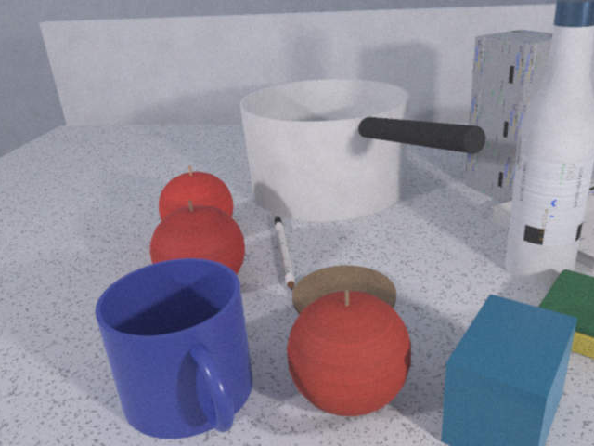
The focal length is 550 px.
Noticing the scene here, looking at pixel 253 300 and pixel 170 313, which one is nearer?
pixel 170 313

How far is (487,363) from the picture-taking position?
0.986 ft

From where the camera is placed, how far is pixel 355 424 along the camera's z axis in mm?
351

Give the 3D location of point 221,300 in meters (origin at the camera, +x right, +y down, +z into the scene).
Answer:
(-0.055, 0.056, 0.401)

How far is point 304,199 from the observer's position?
60.6cm

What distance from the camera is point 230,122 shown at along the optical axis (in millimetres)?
1020

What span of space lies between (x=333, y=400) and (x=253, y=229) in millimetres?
309

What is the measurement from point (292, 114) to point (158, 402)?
1.596 feet

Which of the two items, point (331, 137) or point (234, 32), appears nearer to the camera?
point (331, 137)

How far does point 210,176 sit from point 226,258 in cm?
13.7

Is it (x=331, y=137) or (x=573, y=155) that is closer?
(x=573, y=155)

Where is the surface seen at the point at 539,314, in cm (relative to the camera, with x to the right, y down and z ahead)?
(15.2, 5.7, 33.6)

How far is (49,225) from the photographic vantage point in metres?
0.656

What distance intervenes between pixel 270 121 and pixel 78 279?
24.7 centimetres

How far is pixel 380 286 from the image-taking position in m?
0.482

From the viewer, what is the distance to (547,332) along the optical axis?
320 mm

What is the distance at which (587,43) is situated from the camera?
39.3cm
